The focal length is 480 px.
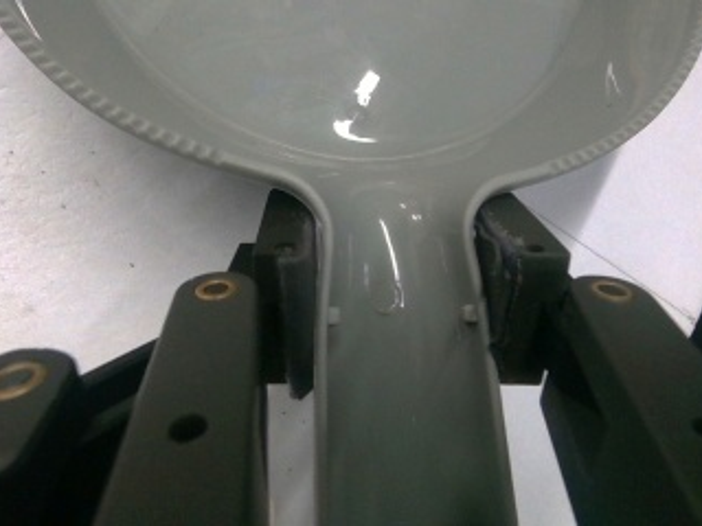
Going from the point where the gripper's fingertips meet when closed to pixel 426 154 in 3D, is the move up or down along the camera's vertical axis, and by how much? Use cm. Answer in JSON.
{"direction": "up", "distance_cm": 2.3}

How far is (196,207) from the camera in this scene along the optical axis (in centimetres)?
12.1

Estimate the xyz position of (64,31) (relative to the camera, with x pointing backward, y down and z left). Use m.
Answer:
(-0.099, -0.048, 0.059)

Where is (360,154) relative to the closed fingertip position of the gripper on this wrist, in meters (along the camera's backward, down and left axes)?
(-0.013, -0.023, 0.003)

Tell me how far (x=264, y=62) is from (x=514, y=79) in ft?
0.22

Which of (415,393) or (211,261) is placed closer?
(415,393)

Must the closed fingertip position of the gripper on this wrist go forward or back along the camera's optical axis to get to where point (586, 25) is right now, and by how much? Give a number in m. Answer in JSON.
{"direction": "forward", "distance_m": 0.024}

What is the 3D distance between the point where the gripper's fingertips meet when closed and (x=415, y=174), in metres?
0.02

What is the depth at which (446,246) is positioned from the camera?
3.76 inches

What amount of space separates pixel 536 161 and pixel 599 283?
1.33 inches

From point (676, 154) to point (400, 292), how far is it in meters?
0.11

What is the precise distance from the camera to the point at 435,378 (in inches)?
3.43

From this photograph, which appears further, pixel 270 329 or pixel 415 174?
pixel 415 174

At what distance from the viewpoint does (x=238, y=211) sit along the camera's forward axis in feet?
0.40

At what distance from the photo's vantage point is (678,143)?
0.14 metres

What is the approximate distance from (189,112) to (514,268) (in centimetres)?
8.1

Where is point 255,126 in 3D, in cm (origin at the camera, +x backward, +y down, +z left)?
(-11.9, -3.4, 2.4)

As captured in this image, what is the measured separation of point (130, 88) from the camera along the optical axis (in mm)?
103

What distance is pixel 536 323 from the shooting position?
3.24 inches

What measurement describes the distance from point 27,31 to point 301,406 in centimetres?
9.5

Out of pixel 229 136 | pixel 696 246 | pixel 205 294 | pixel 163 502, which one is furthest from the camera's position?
pixel 696 246

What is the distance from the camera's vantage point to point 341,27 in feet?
0.42

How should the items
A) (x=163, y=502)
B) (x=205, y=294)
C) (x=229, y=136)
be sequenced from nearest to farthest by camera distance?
(x=163, y=502) → (x=205, y=294) → (x=229, y=136)

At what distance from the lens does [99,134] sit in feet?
0.40

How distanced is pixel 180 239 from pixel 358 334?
5.5 cm

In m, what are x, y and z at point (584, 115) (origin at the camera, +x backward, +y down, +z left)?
(-0.113, -0.035, -0.056)
